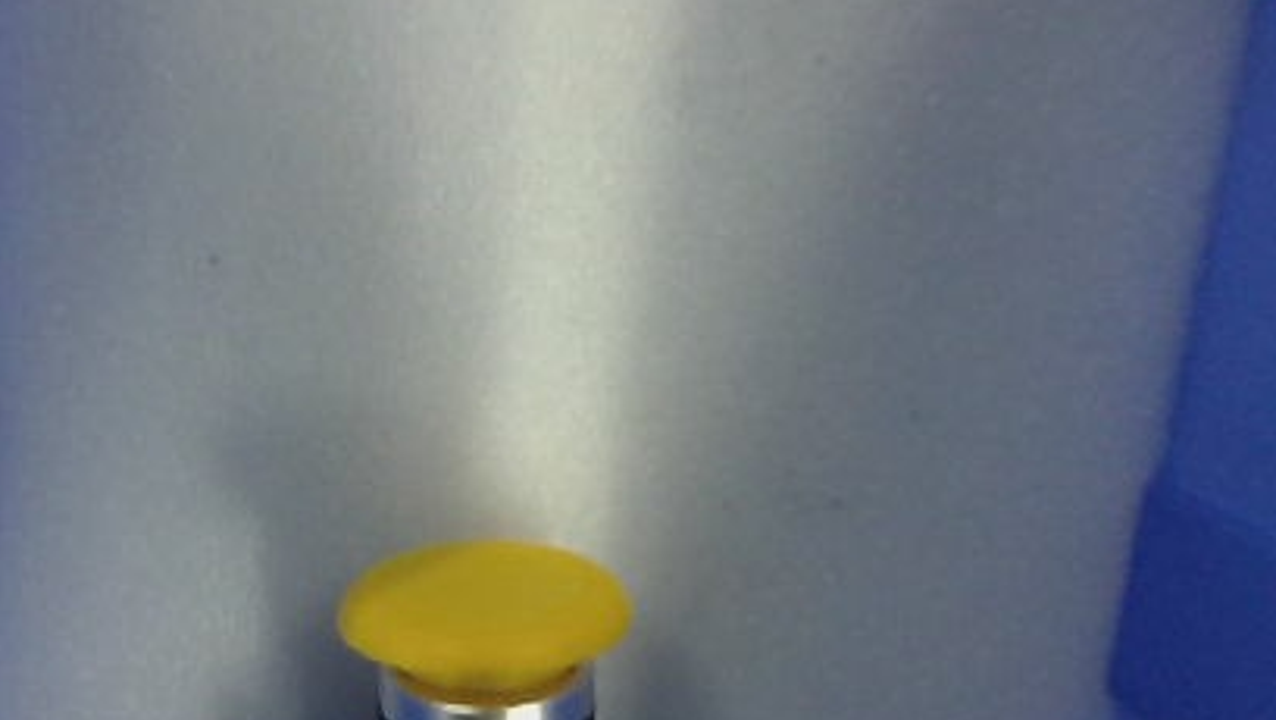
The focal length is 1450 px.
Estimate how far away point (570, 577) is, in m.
0.200
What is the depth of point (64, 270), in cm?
20.1
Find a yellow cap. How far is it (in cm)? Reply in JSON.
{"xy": [486, 621], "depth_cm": 18.8}
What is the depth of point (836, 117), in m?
0.202
